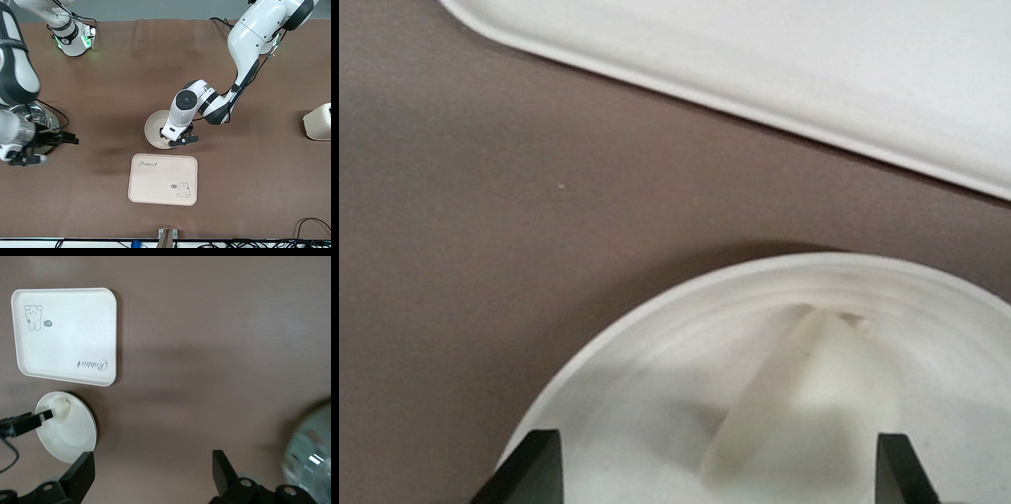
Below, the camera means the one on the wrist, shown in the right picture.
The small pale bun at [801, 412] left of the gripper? no
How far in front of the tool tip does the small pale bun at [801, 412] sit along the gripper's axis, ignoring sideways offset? 8mm
